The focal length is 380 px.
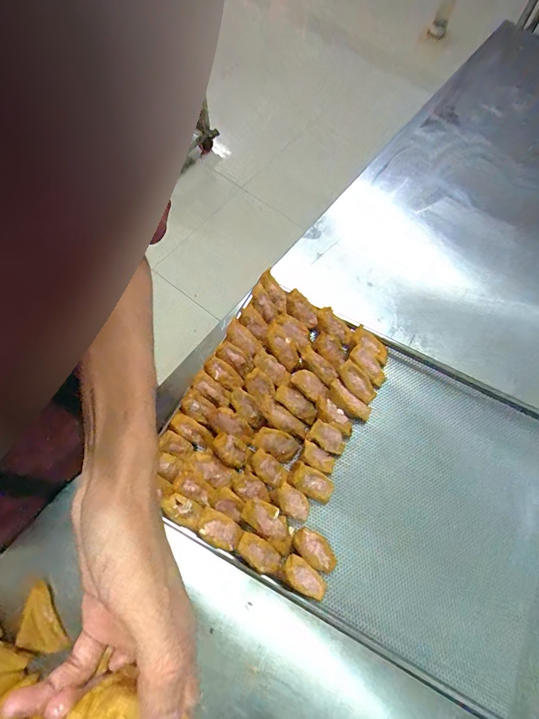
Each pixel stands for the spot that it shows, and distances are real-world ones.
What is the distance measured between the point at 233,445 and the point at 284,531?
0.454 ft

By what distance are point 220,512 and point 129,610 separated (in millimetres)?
350

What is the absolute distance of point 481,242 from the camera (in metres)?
0.867

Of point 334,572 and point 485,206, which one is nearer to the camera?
point 334,572

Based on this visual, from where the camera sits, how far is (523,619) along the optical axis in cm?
54.5

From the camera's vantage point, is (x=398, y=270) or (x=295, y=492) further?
(x=398, y=270)

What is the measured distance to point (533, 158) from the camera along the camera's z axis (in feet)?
2.541

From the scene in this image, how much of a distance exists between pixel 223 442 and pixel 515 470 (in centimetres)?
47.4

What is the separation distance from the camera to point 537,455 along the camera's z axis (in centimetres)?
61.5

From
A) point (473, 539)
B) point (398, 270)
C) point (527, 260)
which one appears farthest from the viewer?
point (398, 270)

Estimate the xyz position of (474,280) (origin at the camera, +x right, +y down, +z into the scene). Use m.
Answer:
(0.524, -0.203, 0.972)

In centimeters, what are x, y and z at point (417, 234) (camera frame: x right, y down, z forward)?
(36.5, -30.9, 93.8)

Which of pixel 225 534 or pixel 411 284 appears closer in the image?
pixel 225 534

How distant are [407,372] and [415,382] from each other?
0.021 m

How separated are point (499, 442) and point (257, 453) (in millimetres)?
404

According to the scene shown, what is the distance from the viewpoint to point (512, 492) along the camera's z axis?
24.10 inches

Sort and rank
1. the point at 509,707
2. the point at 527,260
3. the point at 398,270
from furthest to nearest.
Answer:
1. the point at 398,270
2. the point at 527,260
3. the point at 509,707

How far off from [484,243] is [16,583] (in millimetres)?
1084

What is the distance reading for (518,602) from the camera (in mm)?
556

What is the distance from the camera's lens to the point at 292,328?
2.099 ft

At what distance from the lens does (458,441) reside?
0.636 m

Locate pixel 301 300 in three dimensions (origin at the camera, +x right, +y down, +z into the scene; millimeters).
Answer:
(53, -99, 641)

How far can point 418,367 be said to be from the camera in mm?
655
